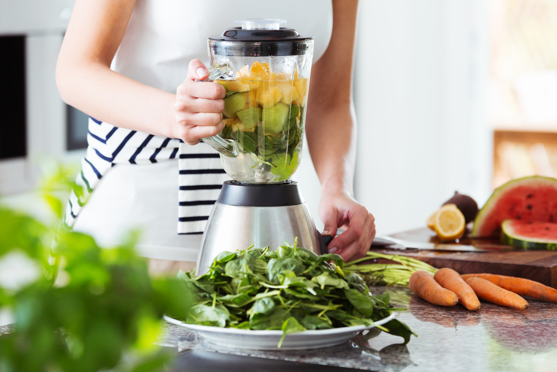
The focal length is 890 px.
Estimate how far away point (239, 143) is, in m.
1.202
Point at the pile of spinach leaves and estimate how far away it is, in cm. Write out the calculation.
Position in the image: (284, 293)
Edge pixels: (177, 276), (398, 308)
Size in the image = √((398 − 177)² + (308 − 276)²) = 223 px
Physical size ≈ 27.3 cm
Depth = focal length × physical size ÷ size in the image = 890 × 27.3 ÷ 223 = 109.0 cm
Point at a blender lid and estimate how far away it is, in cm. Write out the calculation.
Position in the image: (260, 39)
Edge pixels: (208, 39), (313, 39)
Size in the image = 313 − 208 = 105 px
Physical size ≈ 14.0 cm
Depth = focal length × physical size ÷ size in the image = 890 × 14.0 ÷ 105 = 118.7 cm
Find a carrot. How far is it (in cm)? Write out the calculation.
Position in the image: (496, 294)
Edge pixels: (466, 281), (528, 307)
Size in the image = √((528 − 466)² + (307 − 281)²) = 67 px
Physical size ≈ 10.2 cm
Depth = focal length × physical size ÷ size in the image = 890 × 10.2 ÷ 67 = 135.5 cm
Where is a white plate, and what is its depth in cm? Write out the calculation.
Position in the image: (276, 336)
Edge pixels: (165, 319), (393, 318)
Size in the image = √((393 − 165)² + (319 − 318)²) = 228 px
Physical size ≈ 27.5 cm
Depth = focal length × physical size ÷ size in the image = 890 × 27.5 ÷ 228 = 107.3 cm
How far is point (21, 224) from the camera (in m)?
0.624
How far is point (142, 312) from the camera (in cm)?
64.7
